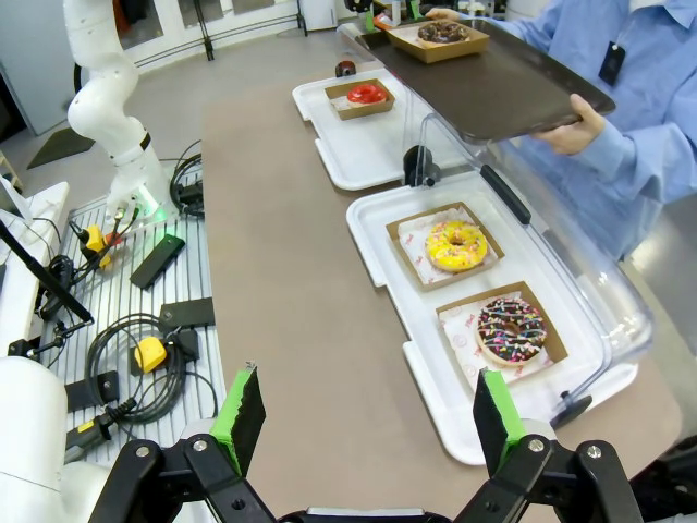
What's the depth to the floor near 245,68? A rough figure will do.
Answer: 3.17 m
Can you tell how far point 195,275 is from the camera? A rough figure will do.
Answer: 0.81 m
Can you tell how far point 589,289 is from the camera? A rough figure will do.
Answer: 0.33 m
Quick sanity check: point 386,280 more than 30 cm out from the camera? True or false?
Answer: True
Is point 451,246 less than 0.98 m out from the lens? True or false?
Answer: True
